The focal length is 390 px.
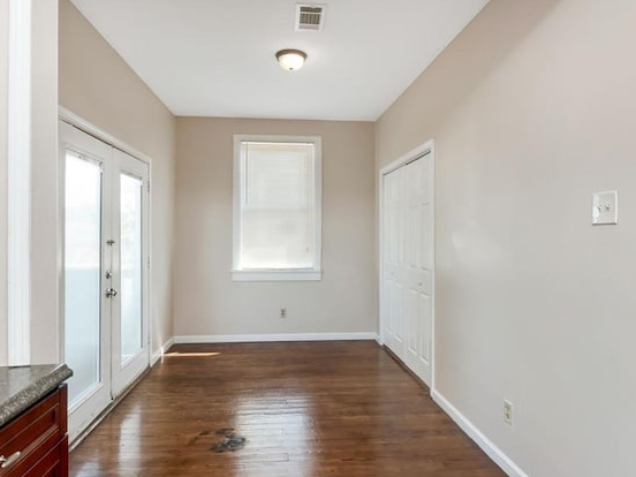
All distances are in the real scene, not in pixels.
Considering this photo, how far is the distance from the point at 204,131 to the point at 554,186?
3926mm

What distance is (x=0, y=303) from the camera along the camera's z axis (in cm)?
115

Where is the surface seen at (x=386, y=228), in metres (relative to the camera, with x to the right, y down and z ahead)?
(0.78, -0.11, 4.51)

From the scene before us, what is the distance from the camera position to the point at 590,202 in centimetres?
160

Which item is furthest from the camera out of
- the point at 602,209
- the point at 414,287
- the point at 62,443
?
the point at 414,287

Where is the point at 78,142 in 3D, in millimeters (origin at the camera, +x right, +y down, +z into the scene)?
(-1507, -606, 2474)

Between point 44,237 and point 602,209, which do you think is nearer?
point 44,237

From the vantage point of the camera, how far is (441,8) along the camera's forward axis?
241 cm

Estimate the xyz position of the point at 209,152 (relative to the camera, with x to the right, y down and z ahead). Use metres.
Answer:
(-1.31, -1.03, 4.71)

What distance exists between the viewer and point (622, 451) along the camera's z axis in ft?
4.78

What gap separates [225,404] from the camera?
2982mm

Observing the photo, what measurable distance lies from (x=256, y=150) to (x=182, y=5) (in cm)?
244

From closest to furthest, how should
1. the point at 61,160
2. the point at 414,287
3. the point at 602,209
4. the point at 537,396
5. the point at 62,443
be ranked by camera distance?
the point at 62,443, the point at 602,209, the point at 537,396, the point at 61,160, the point at 414,287

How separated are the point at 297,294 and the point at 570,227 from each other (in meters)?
3.48

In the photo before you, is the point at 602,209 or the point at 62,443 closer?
the point at 62,443

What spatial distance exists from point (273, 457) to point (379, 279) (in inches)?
109

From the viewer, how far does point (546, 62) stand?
6.06ft

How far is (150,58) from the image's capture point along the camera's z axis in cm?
308

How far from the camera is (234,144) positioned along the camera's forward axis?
186 inches

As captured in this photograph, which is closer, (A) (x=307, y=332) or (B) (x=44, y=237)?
(B) (x=44, y=237)

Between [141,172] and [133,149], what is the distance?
29 centimetres

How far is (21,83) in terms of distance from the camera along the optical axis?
1162 mm

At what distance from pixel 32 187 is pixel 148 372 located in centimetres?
296
